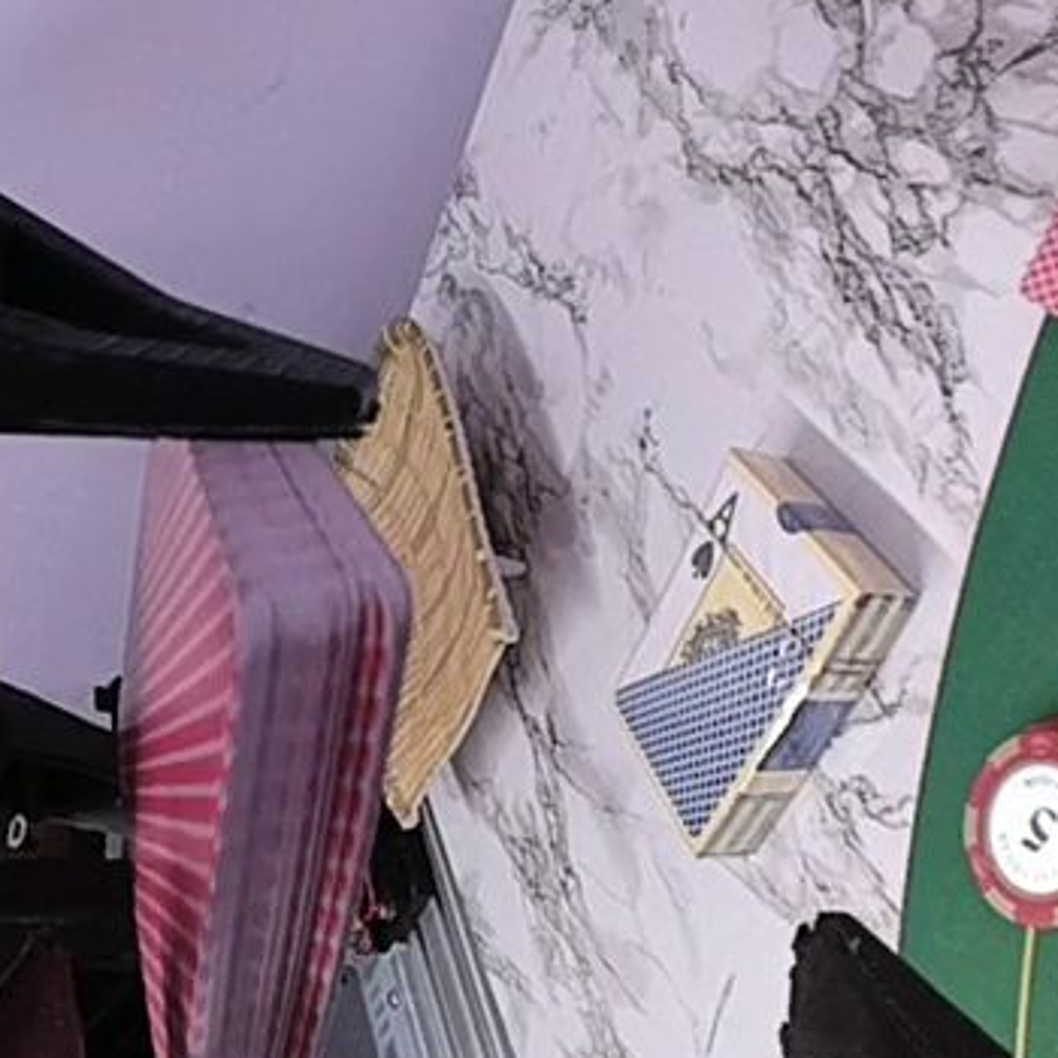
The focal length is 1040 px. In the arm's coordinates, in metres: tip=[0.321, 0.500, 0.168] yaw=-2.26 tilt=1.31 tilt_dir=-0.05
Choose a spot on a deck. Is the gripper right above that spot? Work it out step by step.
Deck: at (255, 805)
Where the gripper would land: (437, 992)
Error right in the picture ≈ 0.023 m, after correcting for the viewing angle (in raw pixels, the point is left of the landing spot)
Error up in the picture ≈ 0.016 m
Picture right, in the arm's axes = (cos(yaw), sin(yaw)) = (cos(-2.26), sin(-2.26)) = (-0.636, -0.772)
Picture up, in the arm's axes = (-sin(yaw), cos(yaw)) = (0.772, -0.636)
Move = error right × picture right + error up × picture up = 0.023 × (-0.636, -0.772) + 0.016 × (0.772, -0.636) = (-0.002, -0.028) m
Goal = tip + move = (0.321, 0.500) + (-0.002, -0.028) = (0.319, 0.472) m
Length of the move = √((-0.002)² + (-0.028)²) = 0.028 m
Lined up (within 0.02 m)? 0.028 ≥ 0.02, so no
